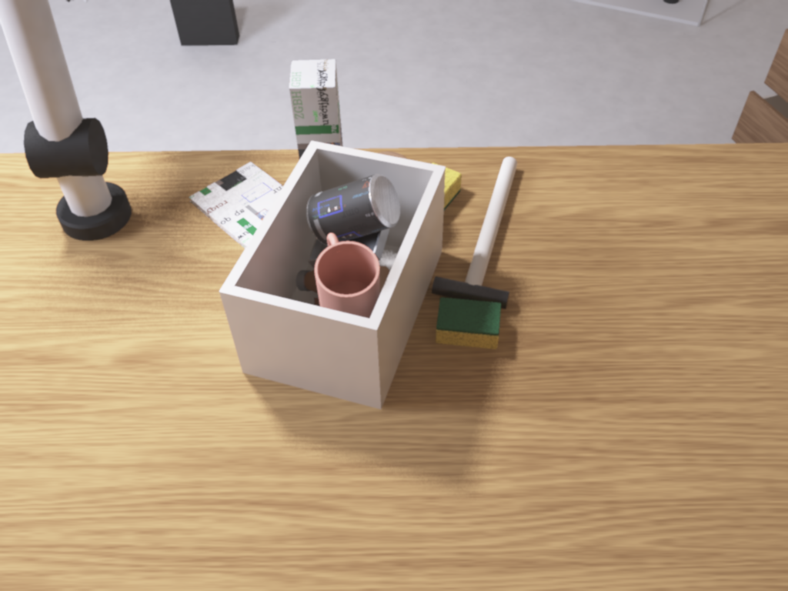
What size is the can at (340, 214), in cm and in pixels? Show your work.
Actual size ~ 12.5 cm
Edges: (309, 225), (397, 196)
Size in the image = sqrt((397 - 309)**2 + (225 - 196)**2) = 93 px
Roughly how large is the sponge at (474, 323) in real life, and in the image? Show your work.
Actual size ~ 8.4 cm
Edges: (437, 320), (499, 326)
Size in the image = sqrt((499 - 437)**2 + (326 - 320)**2) = 62 px
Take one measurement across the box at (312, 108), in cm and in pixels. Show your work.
Actual size ~ 7.0 cm
Edges: (292, 110), (338, 106)
Size in the image = sqrt((338 - 292)**2 + (110 - 106)**2) = 46 px
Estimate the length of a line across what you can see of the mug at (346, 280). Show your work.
Actual size ~ 8.9 cm
Edges: (339, 311), (356, 242)
Size in the image = sqrt((356 - 339)**2 + (311 - 242)**2) = 71 px
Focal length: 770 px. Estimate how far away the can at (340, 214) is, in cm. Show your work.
Depth = focal length * actual size / size in the image = 770 * 12.5 / 93 = 103.5 cm
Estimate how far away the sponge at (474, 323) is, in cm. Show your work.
Depth = focal length * actual size / size in the image = 770 * 8.4 / 62 = 104.3 cm
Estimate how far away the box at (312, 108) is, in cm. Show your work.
Depth = focal length * actual size / size in the image = 770 * 7.0 / 46 = 117.2 cm
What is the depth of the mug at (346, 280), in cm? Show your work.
Depth = focal length * actual size / size in the image = 770 * 8.9 / 71 = 96.5 cm
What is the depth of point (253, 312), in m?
0.935
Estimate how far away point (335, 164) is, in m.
1.111
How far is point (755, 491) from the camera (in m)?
0.929
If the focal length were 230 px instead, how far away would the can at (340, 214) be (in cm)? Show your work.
Depth = focal length * actual size / size in the image = 230 * 12.5 / 93 = 30.9 cm
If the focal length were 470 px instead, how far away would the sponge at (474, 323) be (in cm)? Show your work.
Depth = focal length * actual size / size in the image = 470 * 8.4 / 62 = 63.7 cm
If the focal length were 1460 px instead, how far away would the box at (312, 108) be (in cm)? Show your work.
Depth = focal length * actual size / size in the image = 1460 * 7.0 / 46 = 222.2 cm
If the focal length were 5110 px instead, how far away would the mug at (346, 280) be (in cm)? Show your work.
Depth = focal length * actual size / size in the image = 5110 * 8.9 / 71 = 640.5 cm
